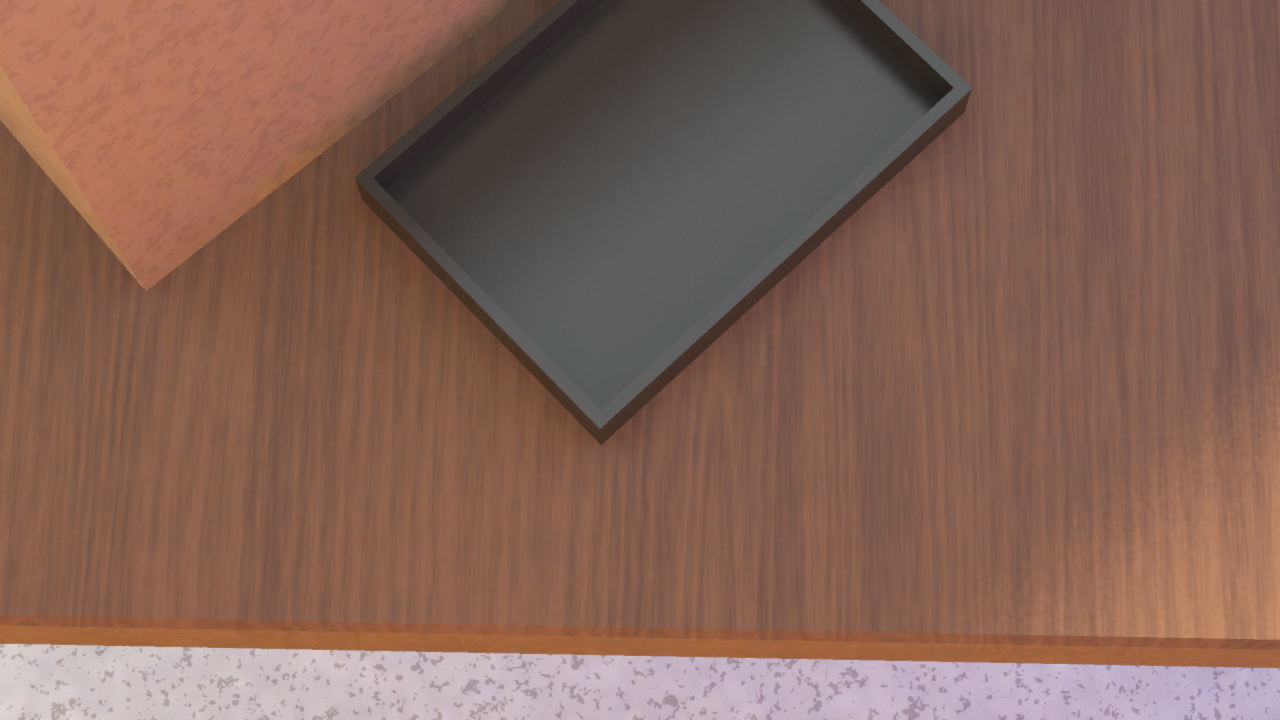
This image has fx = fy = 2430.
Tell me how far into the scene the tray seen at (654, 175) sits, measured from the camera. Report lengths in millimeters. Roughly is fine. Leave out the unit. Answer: 584
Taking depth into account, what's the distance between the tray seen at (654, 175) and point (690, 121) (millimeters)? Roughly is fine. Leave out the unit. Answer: 16
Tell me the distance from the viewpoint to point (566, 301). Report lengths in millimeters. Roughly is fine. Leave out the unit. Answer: 575
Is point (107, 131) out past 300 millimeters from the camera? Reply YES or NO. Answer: YES
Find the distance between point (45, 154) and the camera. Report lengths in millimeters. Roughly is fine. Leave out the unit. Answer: 531
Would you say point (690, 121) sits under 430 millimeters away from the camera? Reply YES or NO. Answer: NO
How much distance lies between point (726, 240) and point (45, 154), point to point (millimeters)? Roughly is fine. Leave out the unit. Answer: 159
